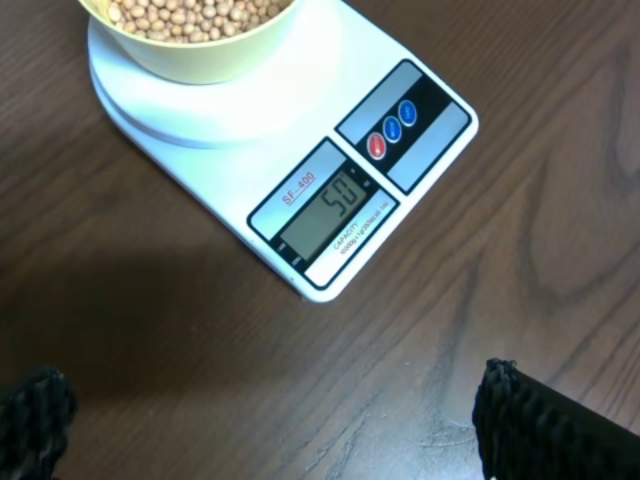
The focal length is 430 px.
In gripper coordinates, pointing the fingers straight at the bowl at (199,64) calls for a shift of 0.038 m left and 0.056 m up.
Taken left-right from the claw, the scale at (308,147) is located 0.017 m right.
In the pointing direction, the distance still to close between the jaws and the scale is 0.165 m.
